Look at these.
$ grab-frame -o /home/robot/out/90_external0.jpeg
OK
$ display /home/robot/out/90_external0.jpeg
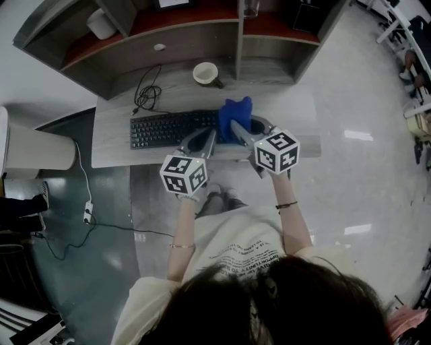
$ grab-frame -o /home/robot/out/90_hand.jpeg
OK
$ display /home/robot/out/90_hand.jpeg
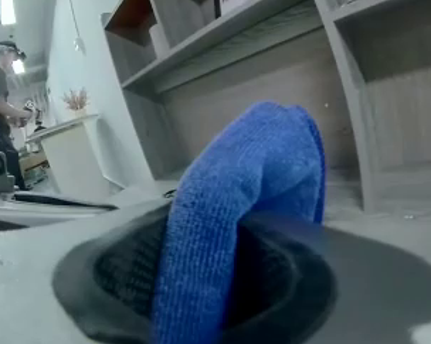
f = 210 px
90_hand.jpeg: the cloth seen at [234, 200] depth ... 8 cm
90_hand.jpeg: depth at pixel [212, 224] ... 8 cm
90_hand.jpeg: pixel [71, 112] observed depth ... 144 cm
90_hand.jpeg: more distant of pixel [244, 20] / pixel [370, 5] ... pixel [244, 20]
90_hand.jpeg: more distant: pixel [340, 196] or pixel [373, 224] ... pixel [340, 196]
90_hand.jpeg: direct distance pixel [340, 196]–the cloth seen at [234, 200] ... 34 cm
